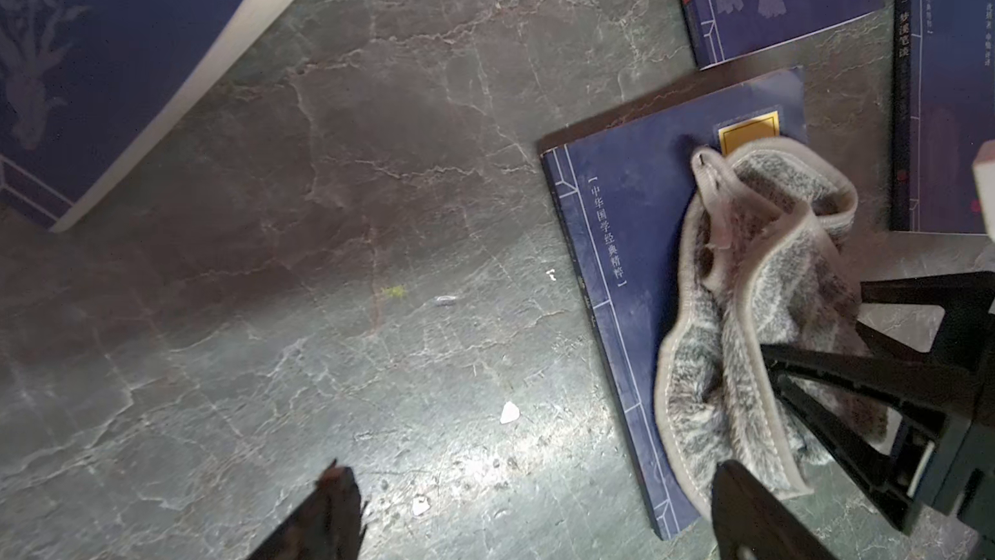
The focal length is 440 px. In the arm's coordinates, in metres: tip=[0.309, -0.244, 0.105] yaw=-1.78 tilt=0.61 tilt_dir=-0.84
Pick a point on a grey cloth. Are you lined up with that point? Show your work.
Grey cloth: at (767, 286)
Spot straight below the gripper: (453, 370)
Offset right in the picture ≈ 0.144 m
Offset up in the picture ≈ 0.031 m
Picture right, in the arm's axes = (cos(yaw), sin(yaw)) = (cos(-1.78), sin(-1.78)) = (-0.208, -0.978)
Picture up, in the arm's axes = (-sin(yaw), cos(yaw)) = (0.978, -0.208)
Move = offset right × picture right + offset up × picture up = 0.144 × (-0.208, -0.978) + 0.031 × (0.978, -0.208) = (0.000, -0.147) m
Goal = tip + move = (0.309, -0.244) + (0.000, -0.147) = (0.309, -0.391) m
Distance to move = √(0.000² + (-0.147)²) = 0.147 m
Lined up (within 0.02 m)? 0.147 ≥ 0.02, so no
